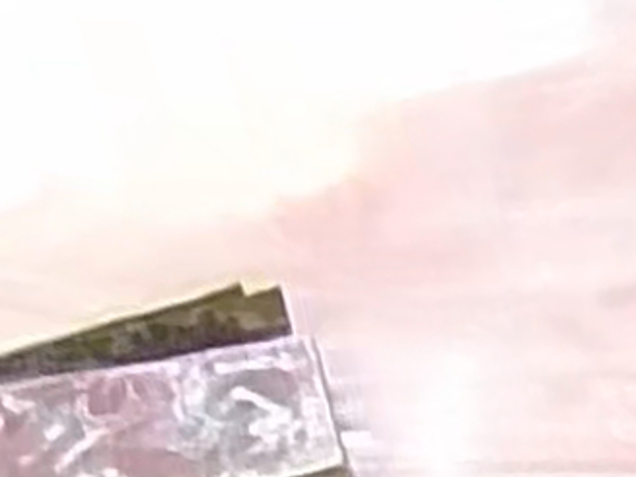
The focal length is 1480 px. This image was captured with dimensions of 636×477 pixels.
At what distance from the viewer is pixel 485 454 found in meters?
0.49

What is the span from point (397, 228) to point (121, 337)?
141mm

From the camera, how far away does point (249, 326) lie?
0.53 metres

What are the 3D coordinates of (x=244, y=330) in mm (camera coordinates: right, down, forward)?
(-26, 33, 531)

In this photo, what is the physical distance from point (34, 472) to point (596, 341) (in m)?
0.21

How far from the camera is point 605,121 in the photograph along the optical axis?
66.4 cm

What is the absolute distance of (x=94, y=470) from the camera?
48.0 cm

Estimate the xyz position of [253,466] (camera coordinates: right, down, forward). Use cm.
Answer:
(-2.1, 7.3, 47.3)

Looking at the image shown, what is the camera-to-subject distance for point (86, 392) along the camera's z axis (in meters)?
0.51

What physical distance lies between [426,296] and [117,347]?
0.408ft

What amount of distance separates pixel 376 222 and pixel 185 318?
0.12 m

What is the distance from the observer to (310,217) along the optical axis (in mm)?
621

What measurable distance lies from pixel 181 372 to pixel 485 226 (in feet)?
0.53

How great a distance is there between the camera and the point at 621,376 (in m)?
0.52

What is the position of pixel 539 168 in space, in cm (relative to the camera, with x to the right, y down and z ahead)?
(9.6, -3.0, 63.8)

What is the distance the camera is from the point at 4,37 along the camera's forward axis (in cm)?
90.4

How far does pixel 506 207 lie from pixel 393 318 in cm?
9.0

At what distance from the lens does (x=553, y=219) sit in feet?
1.99

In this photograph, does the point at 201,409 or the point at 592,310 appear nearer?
the point at 201,409

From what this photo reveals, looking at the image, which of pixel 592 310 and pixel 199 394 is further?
pixel 592 310
